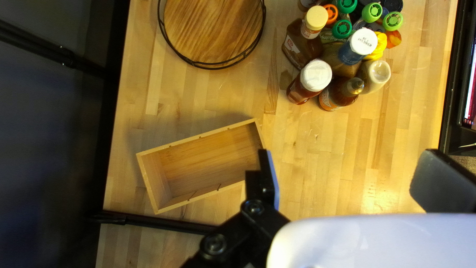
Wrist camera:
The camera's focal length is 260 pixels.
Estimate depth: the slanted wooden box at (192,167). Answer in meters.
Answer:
0.614 m from the camera.
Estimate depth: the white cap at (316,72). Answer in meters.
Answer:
0.465 m from the camera.
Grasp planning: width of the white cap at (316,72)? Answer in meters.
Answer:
That'd be about 0.058 m.
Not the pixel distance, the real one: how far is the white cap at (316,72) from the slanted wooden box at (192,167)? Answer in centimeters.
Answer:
They're about 34.4 cm apart.
